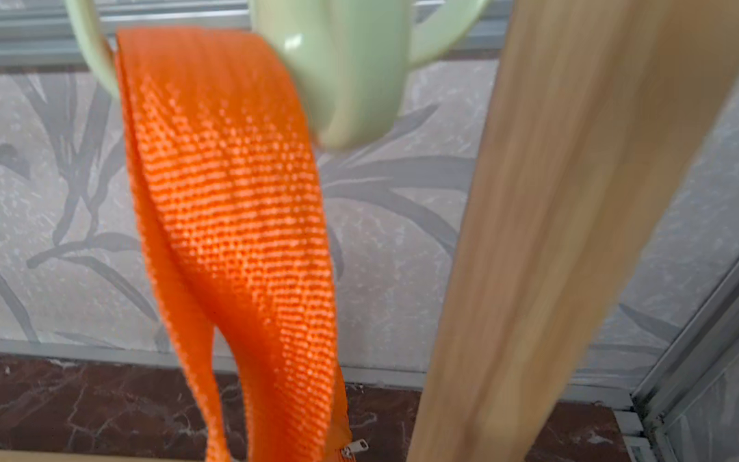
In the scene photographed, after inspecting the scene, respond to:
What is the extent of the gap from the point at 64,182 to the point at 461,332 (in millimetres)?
463

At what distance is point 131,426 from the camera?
0.485m

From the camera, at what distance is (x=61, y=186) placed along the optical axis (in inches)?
17.31

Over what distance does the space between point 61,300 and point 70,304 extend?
0.037 feet

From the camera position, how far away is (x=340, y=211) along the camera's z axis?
46.8cm

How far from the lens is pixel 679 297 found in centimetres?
52.9

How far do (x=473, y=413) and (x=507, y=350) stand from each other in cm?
2.7

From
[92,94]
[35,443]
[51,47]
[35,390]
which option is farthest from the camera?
[35,390]

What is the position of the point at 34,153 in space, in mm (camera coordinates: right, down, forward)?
(-335, -75, 416)

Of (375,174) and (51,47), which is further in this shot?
(375,174)

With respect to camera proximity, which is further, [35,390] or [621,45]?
[35,390]

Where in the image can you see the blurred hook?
(339, 58)

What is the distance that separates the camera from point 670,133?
78 mm

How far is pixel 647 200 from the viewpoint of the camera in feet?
0.275

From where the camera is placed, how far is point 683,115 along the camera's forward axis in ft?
0.250

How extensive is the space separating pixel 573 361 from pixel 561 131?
0.048 m

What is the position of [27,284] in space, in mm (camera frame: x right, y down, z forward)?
(-442, 61, 518)

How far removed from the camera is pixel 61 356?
55.1 centimetres
